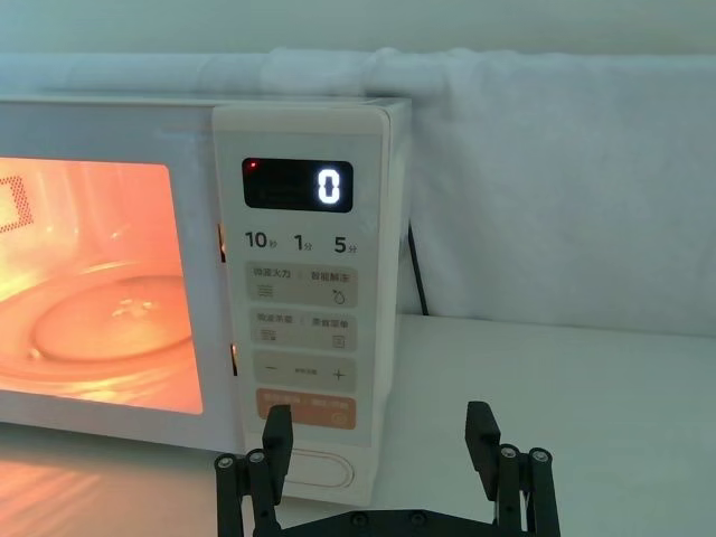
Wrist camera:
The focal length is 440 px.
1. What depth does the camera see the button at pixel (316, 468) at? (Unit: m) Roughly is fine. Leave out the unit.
0.27
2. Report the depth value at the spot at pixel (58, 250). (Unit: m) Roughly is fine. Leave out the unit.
0.52
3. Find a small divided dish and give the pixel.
Not in the image
